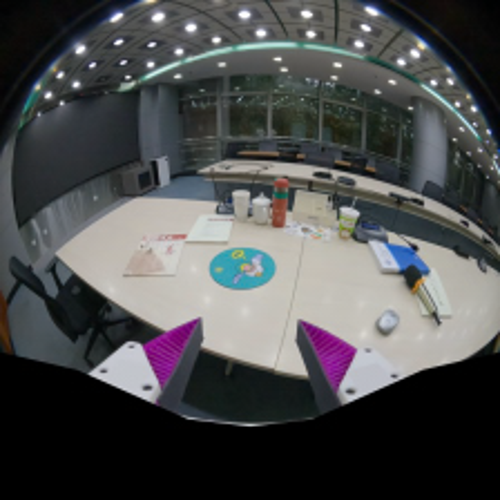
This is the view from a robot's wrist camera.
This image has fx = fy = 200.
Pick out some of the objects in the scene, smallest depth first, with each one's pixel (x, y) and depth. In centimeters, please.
1. computer mouse: [387, 322]; 40.2 cm
2. round teal mouse pad: [237, 268]; 64.5 cm
3. blue folder: [405, 255]; 66.4 cm
4. white booklet: [157, 253]; 70.6 cm
5. white paper cup: [349, 217]; 74.1 cm
6. red thermos bottle: [280, 186]; 79.3 cm
7. white paper cup: [239, 197]; 86.3 cm
8. white booklet: [208, 226]; 87.8 cm
9. black office chair: [387, 172]; 242.5 cm
10. black office chair: [324, 159]; 246.6 cm
11. black office chair: [358, 166]; 255.1 cm
12. black office chair: [233, 150]; 392.1 cm
13. black office chair: [264, 146]; 410.9 cm

